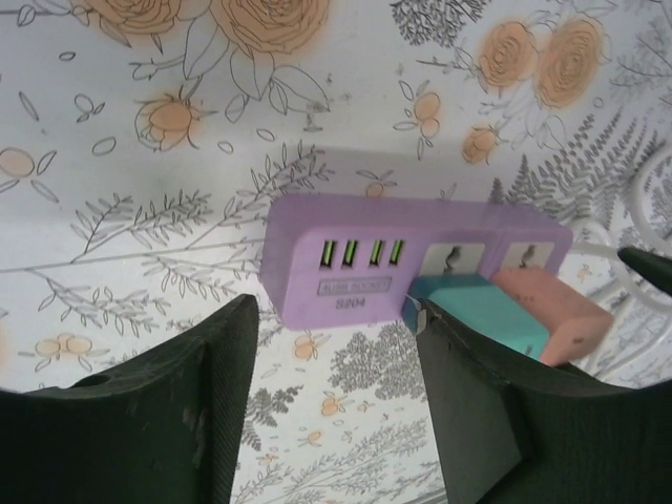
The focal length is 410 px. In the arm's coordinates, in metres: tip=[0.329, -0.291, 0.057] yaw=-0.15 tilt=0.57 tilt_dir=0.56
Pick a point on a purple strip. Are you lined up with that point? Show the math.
Purple strip: at (305, 231)
Going straight down, the gripper lands at: (318, 282)
Offset right in the image: about -0.004 m
Offset up in the image: about 0.023 m
Image right, in the arm's axes = (cos(yaw), sin(yaw)) = (cos(-0.15), sin(-0.15)) = (0.989, -0.149)
Image up, in the arm's axes = (-sin(yaw), cos(yaw)) = (0.149, 0.989)
Move = offset right * image right + offset up * image up = -0.004 * (0.989, -0.149) + 0.023 * (0.149, 0.989) = (-0.001, 0.023) m
Goal = tip + move = (0.329, -0.291) + (-0.001, 0.023) = (0.328, -0.268) m
Length of the move = sqrt((-0.001)^2 + 0.023^2) = 0.023 m
Lined up (within 0.02 m)? 0.023 >= 0.02, so no
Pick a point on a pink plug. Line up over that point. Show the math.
Pink plug: at (551, 315)
Going straight down, the gripper lands at: (318, 282)
Offset right in the image: about 0.092 m
Offset up in the image: about -0.020 m
Image right, in the arm's axes = (cos(yaw), sin(yaw)) = (cos(-0.15), sin(-0.15)) = (0.989, -0.149)
Image up, in the arm's axes = (-sin(yaw), cos(yaw)) = (0.149, 0.989)
Move = offset right * image right + offset up * image up = 0.092 * (0.989, -0.149) + (-0.020) * (0.149, 0.989) = (0.088, -0.033) m
Goal = tip + move = (0.329, -0.291) + (0.088, -0.033) = (0.417, -0.324) m
Length of the move = sqrt(0.088^2 + (-0.033)^2) = 0.094 m
Lined up already (within 0.02 m)? 0.094 >= 0.02, so no
